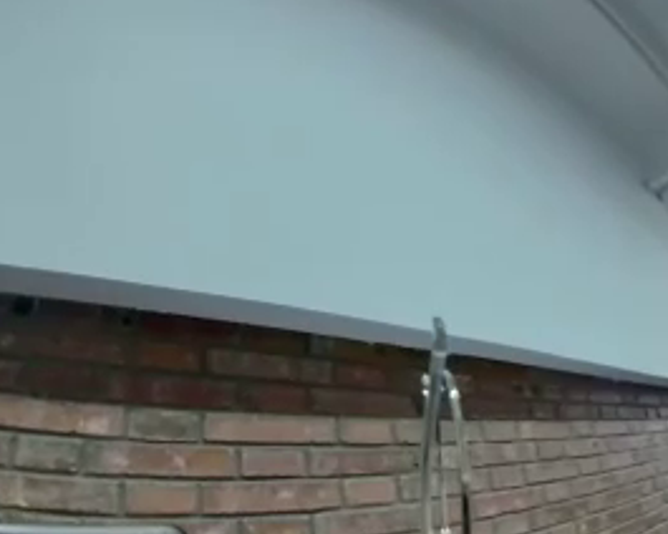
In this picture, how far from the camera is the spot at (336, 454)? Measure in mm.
645 mm
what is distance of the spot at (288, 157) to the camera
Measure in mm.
775 mm
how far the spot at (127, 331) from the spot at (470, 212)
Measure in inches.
30.7 in
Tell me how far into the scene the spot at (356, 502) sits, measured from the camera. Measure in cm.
60.6 cm
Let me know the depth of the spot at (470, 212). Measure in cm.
92.4 cm
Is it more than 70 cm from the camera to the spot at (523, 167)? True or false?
true
